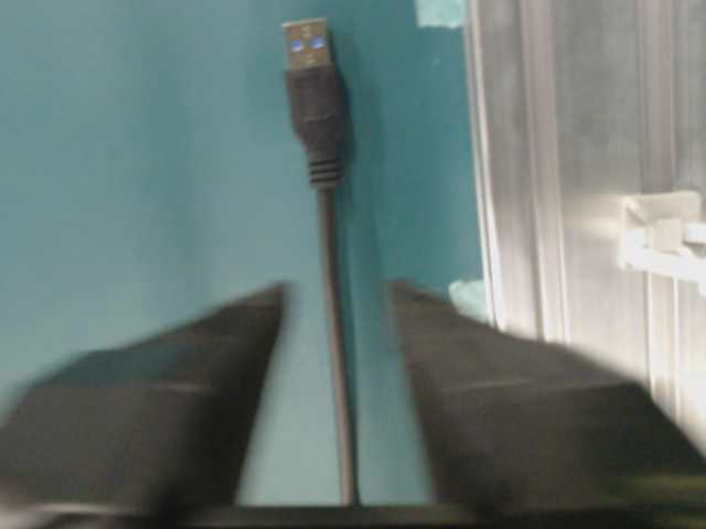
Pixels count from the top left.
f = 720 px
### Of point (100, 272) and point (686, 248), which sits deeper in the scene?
point (100, 272)

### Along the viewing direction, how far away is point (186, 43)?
21.1cm

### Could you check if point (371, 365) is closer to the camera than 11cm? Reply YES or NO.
NO

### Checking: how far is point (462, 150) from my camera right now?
21.5cm

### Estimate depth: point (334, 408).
24.0cm

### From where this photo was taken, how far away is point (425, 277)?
22.7cm

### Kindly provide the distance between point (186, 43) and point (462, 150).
8.8cm

